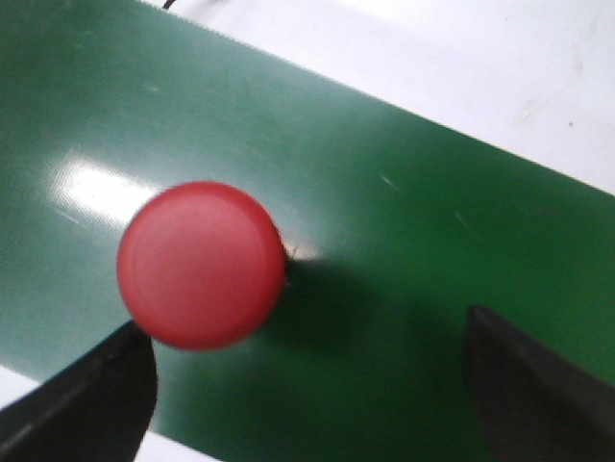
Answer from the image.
Camera-to-point (234, 107) range? Use millimeters. No need to be exact. Format: JSON
Answer:
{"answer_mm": 187}
I want to know how far point (595, 444) is from the camera. Use millimeters. No need to be exact. Format: JSON
Answer:
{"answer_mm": 66}
what's the real distance point (405, 227) to point (154, 16)
Use millimeters. No need to be exact. Format: JSON
Answer:
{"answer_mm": 130}
Find the depth of point (73, 19). Use millimeters. No need to be exact. Format: JSON
Answer:
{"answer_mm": 190}
how far point (595, 444) from point (234, 107)
Use millimeters. No need to be exact. Format: JSON
Answer:
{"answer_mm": 158}
What's the distance from my viewpoint to point (154, 16)? Use millimeters. No need to be exact. Format: JSON
Answer:
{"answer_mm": 191}
